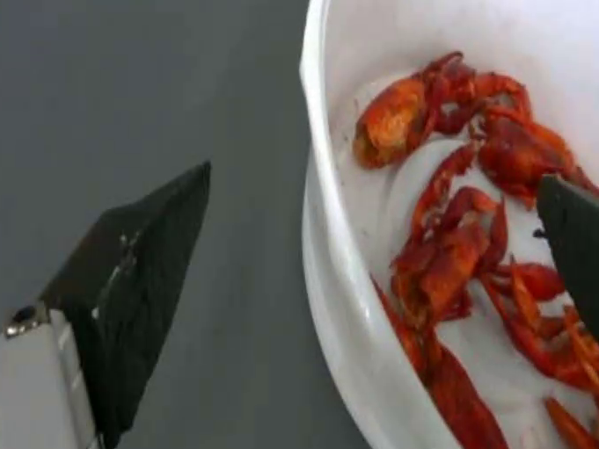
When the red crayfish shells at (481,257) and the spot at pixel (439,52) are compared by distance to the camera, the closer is the red crayfish shells at (481,257).
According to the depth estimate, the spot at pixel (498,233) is 20cm from the camera.
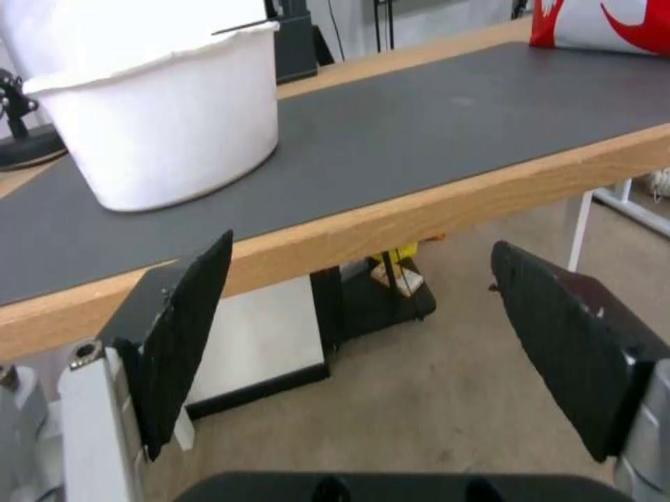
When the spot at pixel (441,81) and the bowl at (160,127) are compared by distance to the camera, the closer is the bowl at (160,127).
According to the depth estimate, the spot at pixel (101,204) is 34cm from the camera.
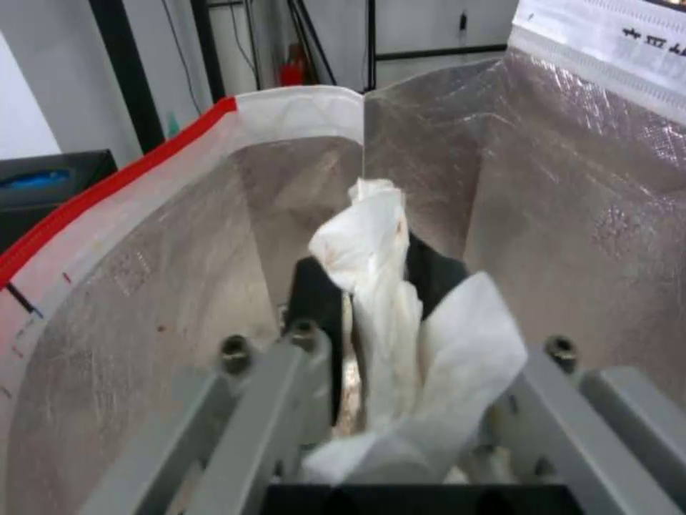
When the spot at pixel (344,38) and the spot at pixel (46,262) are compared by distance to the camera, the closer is the spot at pixel (46,262).
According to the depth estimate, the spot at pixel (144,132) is 76cm from the camera.
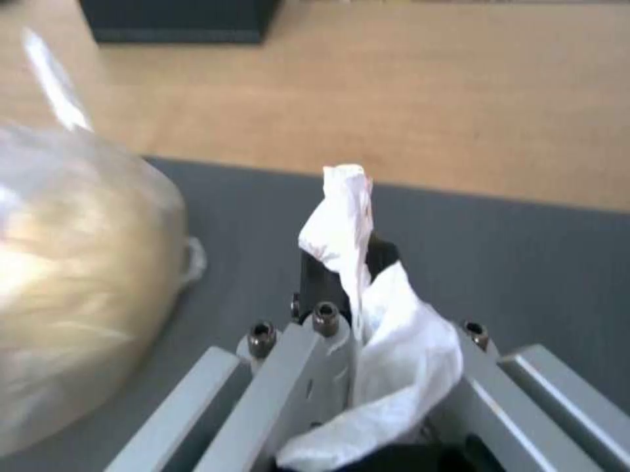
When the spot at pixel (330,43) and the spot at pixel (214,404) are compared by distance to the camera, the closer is the spot at pixel (214,404).
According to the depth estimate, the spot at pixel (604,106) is 25cm from the camera.
